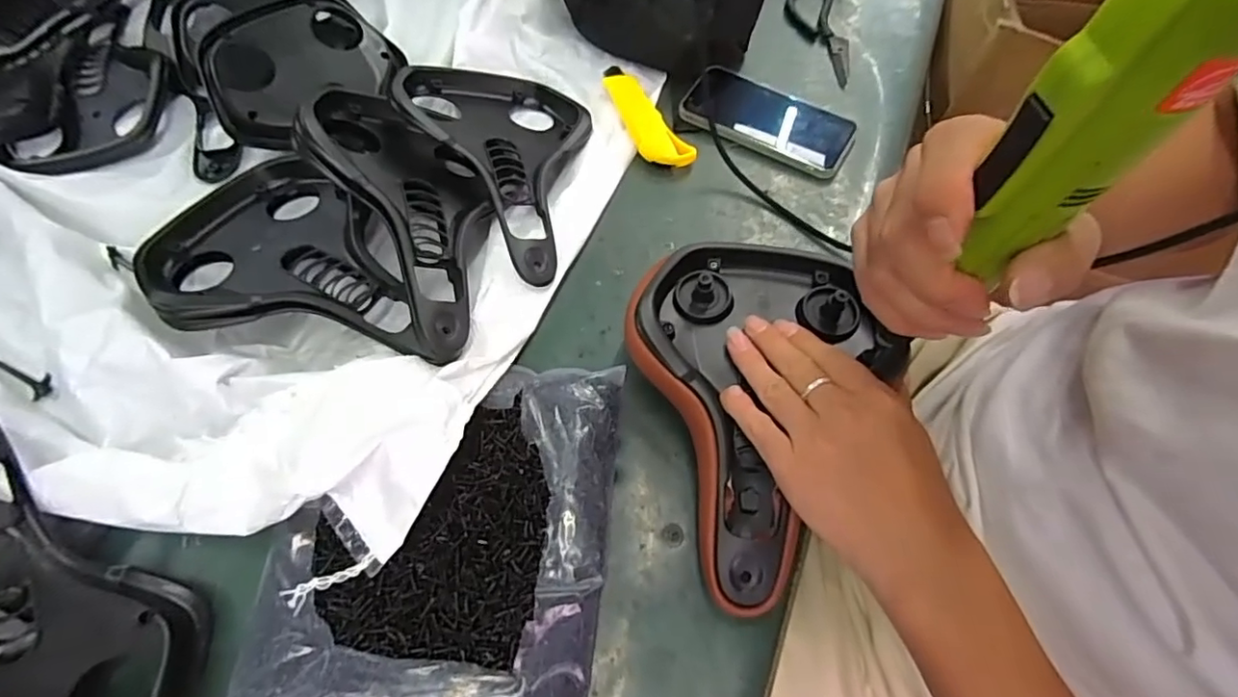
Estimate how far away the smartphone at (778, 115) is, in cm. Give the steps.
Edges: (690, 90), (847, 156)
Real size across the view ~ 16.7 cm
Size in the image = sqrt((847 - 690)**2 + (156 - 90)**2) = 170 px
Focal length ~ 570 px
Distance from the camera = focal length * real size / size in the image = 570 * 16.7 / 170 = 56.0 cm
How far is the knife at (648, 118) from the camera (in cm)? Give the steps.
Edges: (604, 71), (685, 166)
Real size across the view ~ 12.3 cm
Size in the image = sqrt((685 - 604)**2 + (166 - 71)**2) = 125 px
Distance from the camera = focal length * real size / size in the image = 570 * 12.3 / 125 = 56.1 cm
